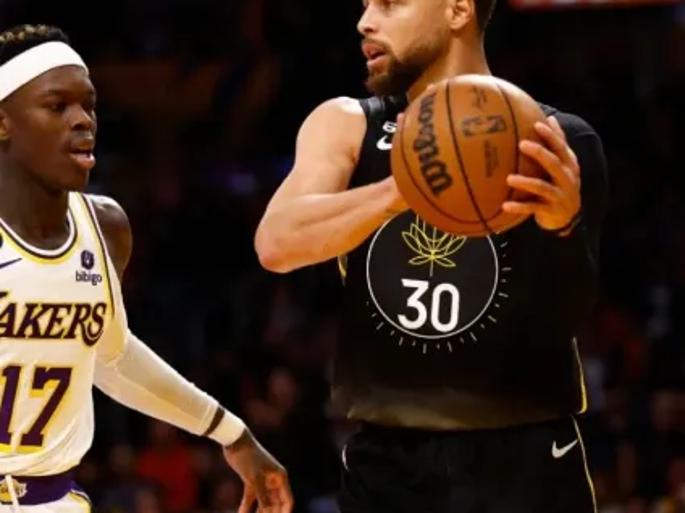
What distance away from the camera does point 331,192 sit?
3.83 m

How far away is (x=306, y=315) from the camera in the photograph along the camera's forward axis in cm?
1125

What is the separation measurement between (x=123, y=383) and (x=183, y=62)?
25.7 ft

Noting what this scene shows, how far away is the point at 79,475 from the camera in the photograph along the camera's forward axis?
1013 cm

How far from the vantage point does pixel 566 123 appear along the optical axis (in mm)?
4011

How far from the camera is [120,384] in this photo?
4.90 m

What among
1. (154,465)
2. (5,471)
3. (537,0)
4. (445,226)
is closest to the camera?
(445,226)

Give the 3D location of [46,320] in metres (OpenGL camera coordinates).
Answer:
(-0.85, -0.18, -4.39)

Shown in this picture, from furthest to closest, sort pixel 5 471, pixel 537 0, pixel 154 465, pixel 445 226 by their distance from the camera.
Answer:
1. pixel 537 0
2. pixel 154 465
3. pixel 5 471
4. pixel 445 226

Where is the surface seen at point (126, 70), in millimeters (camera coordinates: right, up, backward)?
(-1739, 1505, -12416)

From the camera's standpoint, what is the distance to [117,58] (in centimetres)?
1248

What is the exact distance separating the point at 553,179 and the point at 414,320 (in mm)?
614

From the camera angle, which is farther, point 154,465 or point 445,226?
point 154,465

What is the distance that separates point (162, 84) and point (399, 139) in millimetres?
9119

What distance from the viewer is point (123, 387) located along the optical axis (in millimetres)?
4911

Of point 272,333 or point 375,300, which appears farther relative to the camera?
point 272,333

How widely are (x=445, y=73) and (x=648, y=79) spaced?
9.61 m

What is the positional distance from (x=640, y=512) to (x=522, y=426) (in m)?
5.58

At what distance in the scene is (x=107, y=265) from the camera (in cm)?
469

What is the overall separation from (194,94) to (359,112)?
8.46 meters

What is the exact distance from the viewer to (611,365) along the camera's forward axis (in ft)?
35.8

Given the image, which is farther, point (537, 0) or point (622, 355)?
point (537, 0)

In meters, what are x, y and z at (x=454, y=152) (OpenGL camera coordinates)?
(0.25, 0.23, -3.43)
